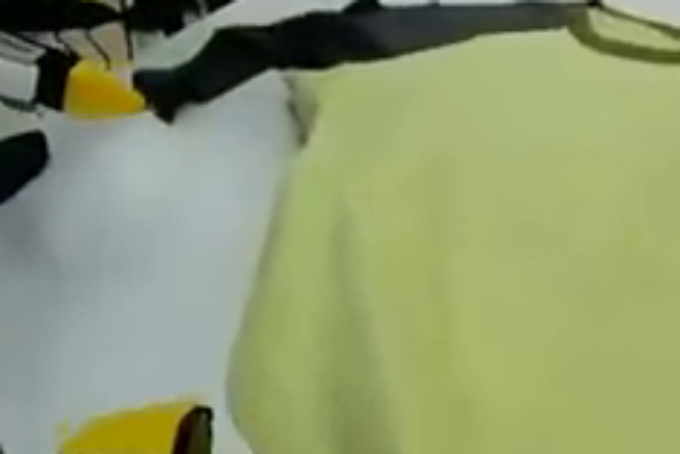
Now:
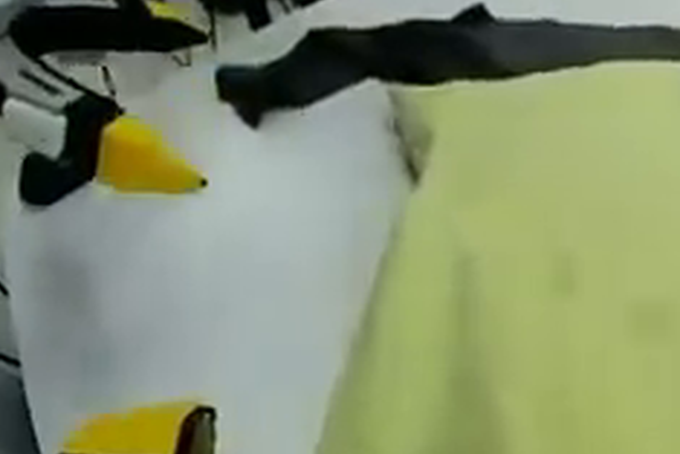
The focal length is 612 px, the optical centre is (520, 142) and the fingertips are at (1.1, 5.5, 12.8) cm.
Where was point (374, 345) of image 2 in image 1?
[274, 298]
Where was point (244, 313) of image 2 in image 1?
[162, 282]
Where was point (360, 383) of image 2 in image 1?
[262, 329]
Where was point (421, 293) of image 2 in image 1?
[318, 255]
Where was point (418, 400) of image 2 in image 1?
[312, 338]
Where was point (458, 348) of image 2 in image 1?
[352, 297]
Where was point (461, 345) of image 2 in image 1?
[354, 294]
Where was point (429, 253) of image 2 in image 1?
[324, 220]
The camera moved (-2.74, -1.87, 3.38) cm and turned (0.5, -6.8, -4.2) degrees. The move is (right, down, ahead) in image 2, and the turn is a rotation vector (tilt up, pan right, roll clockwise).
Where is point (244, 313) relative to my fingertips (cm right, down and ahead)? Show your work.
Same point in image 1: (162, 282)
Lens distortion: significant, but it mostly cancels in the depth
Without the rotation = (162, 282) rotated by (-0.5, 6.8, 4.2) degrees = (244, 257)
Shift in y = 257 - 313 = -56 px
Pixels from centre = 257 - 142 = 115 px
Depth = (focal length * move down - pixels from centre * move ahead) / shift = (612 * (-1.87) - 115 * 3.38) / (-56) = (-1144.44 - 388.7) / (-56) = -1533.14 / (-56) = 27.4 cm
Right of the camera: about -13.8 cm
Down from the camera: about 8.5 cm
Offset = (right, down, depth) - fingertips = (-13.8, 8.5, 27.4) - (1.1, 5.5, 12.8) = (-14.9, 3.0, 14.6) cm
Between the fingers? no
